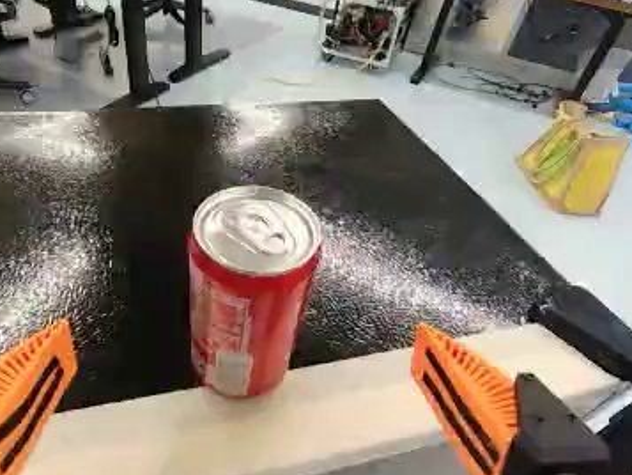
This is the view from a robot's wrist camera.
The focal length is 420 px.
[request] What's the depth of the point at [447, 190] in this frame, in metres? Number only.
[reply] 0.42
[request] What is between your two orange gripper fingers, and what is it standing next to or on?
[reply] A red can is standing at the edge of the black tabletop, by a pale strip.
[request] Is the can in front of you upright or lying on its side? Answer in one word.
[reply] Upright
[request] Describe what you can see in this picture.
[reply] A red can with a silver top stands by a shiny black surface between two orange gripper fingers, with desk legs, cables and other equipment on a pale floor behind.
